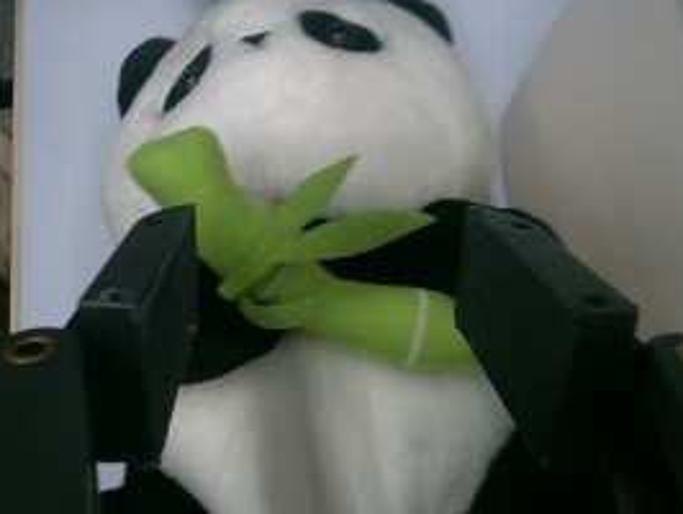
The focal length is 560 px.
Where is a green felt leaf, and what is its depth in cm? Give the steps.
Location: (360, 232)
Edge pixels: (282, 255), (427, 213)
Apparent size = √((427 − 282)² + (255 − 213)²) = 151 px
Physical size ≈ 3.5 cm
Distance from the camera = focal length × physical size / apparent size = 560 × 3.5 / 151 = 13.0 cm
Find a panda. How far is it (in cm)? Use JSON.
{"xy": [317, 73], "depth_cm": 15.6}
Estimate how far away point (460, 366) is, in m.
0.137
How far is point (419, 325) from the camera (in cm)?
13.4
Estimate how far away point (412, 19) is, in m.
0.196
